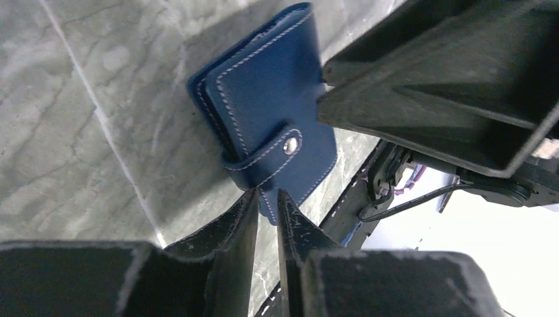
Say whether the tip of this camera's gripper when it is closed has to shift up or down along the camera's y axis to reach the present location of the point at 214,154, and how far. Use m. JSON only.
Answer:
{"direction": "up", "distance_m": 0.020}

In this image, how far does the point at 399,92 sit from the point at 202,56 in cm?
8.4

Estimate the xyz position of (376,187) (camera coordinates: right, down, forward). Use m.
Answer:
(0.106, 0.030, 0.310)

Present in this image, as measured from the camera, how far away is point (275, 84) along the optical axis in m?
0.135

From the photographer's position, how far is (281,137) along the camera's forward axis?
0.474 feet

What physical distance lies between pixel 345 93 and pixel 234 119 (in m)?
0.048

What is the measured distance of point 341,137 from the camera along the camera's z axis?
0.772 ft

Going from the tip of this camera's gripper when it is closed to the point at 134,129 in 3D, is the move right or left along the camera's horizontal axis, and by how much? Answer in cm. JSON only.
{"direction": "left", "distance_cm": 5.1}

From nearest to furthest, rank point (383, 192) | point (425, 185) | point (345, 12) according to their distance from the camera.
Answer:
point (345, 12)
point (383, 192)
point (425, 185)

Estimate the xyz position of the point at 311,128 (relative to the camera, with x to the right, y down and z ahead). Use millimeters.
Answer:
(19, -18, 164)

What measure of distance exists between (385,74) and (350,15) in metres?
0.102

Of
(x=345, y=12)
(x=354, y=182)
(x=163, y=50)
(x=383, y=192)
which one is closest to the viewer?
(x=163, y=50)

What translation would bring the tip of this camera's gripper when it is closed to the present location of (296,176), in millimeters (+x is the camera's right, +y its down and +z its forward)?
(17, -8, 18)

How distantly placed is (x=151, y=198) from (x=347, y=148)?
172 millimetres

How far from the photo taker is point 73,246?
0.034 m

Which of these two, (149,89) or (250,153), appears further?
(250,153)

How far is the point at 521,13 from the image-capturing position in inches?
3.30

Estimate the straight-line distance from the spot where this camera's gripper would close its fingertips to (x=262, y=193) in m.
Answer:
0.003

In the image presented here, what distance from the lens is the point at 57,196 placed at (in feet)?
0.328

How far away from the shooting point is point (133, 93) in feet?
0.351

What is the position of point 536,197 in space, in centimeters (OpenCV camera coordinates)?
(23.2, 3.3, 25.3)

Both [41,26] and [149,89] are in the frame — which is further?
[149,89]

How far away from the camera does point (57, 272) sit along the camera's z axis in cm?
3.2

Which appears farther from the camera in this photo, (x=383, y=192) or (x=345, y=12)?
(x=383, y=192)

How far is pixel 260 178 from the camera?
145 millimetres

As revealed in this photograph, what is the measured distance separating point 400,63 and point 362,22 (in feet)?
0.377

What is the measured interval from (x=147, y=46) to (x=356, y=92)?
0.083m
